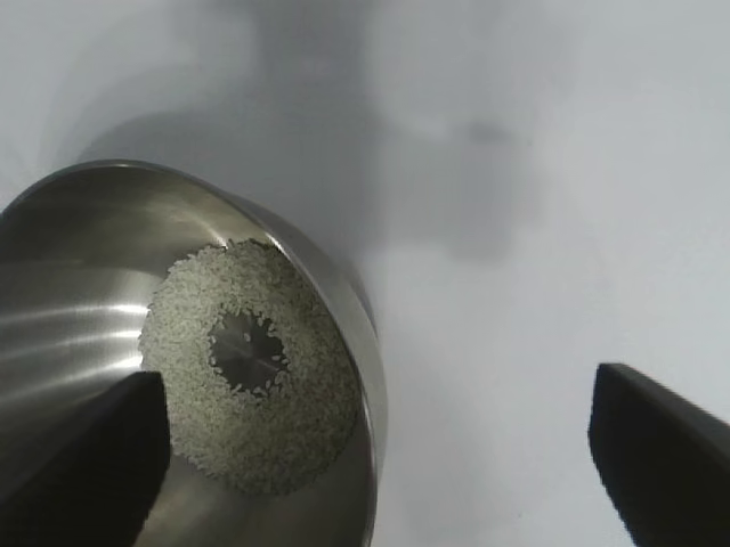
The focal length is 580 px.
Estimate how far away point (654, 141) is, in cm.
23.9
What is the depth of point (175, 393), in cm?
31.4
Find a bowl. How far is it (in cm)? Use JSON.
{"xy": [92, 238], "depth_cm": 27.4}
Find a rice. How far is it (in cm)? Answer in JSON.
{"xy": [267, 438], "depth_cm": 29.7}
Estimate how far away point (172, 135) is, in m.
0.313
